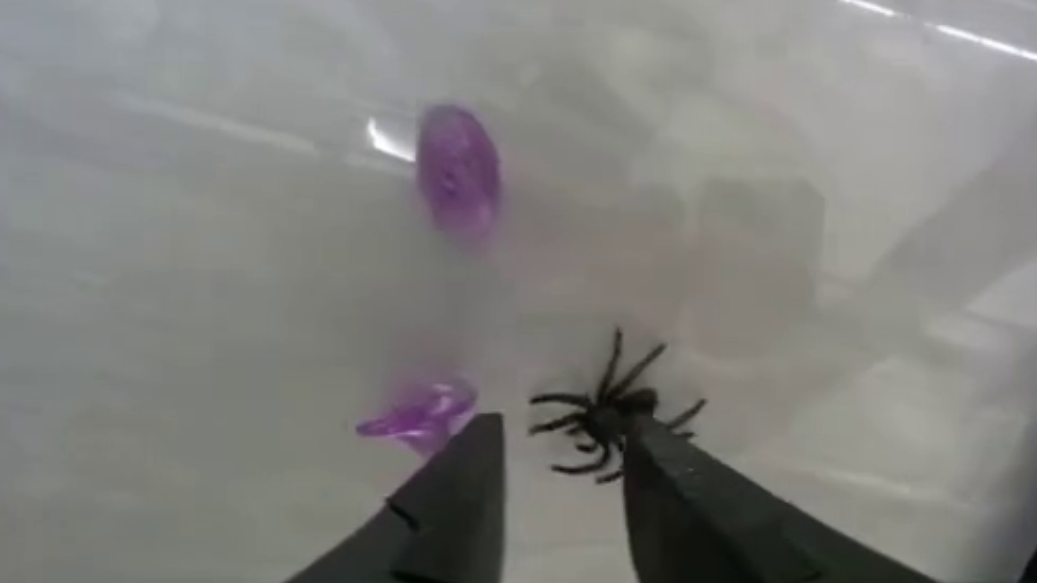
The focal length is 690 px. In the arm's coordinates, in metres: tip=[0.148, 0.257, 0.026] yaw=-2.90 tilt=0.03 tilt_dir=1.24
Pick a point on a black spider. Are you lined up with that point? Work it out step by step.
Black spider: pixel (605, 414)
Spot straight below the gripper: (568, 355)
Error right in the picture ≈ 0.008 m
Error up in the picture ≈ -0.013 m
Picture right, in the arm's axes = (cos(yaw), sin(yaw)) = (cos(-2.90), sin(-2.90)) = (-0.971, -0.239)
Picture up, in the arm's axes = (-sin(yaw), cos(yaw)) = (0.239, -0.971)
Move = error right * picture right + error up * picture up = 0.008 * (-0.971, -0.239) + (-0.013) * (0.239, -0.971) = (-0.011, 0.011) m
Goal = tip + move = (0.148, 0.257) + (-0.011, 0.011) = (0.137, 0.268) m
Length of the move = sqrt((-0.011)^2 + 0.011^2) = 0.016 m
Lined up (within 0.02 m)? 0.016 < 0.02, so yes
